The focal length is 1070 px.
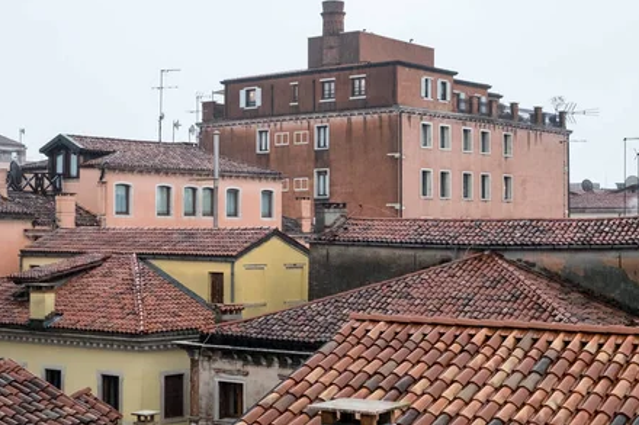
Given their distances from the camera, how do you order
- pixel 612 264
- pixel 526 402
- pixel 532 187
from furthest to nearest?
pixel 532 187
pixel 612 264
pixel 526 402

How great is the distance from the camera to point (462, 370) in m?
9.79

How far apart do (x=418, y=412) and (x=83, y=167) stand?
35233mm

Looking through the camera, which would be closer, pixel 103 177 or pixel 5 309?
pixel 5 309

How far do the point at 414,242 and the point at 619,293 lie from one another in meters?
5.39

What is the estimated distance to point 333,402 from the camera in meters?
7.84

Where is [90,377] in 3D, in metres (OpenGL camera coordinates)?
(-5.66, -4.10, -26.87)

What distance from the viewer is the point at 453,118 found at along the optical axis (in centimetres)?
5409

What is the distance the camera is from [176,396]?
1046 inches

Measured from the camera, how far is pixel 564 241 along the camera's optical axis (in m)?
24.2

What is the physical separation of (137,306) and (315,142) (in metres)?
26.8

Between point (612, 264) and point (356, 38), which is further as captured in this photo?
point (356, 38)

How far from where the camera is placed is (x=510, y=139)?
2293 inches

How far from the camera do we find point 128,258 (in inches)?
1201

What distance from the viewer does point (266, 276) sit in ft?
102

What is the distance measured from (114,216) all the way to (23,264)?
24.7 feet

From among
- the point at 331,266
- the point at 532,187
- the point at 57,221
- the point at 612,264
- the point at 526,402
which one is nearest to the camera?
the point at 526,402

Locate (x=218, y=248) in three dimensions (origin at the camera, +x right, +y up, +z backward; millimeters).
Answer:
(-2835, -1019, -30262)

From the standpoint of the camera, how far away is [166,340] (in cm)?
2641

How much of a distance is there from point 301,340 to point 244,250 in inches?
310

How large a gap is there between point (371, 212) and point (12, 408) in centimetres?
3624

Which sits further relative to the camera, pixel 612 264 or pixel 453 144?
pixel 453 144

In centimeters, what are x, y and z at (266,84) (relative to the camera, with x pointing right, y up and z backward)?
(-277, 669, -5606)
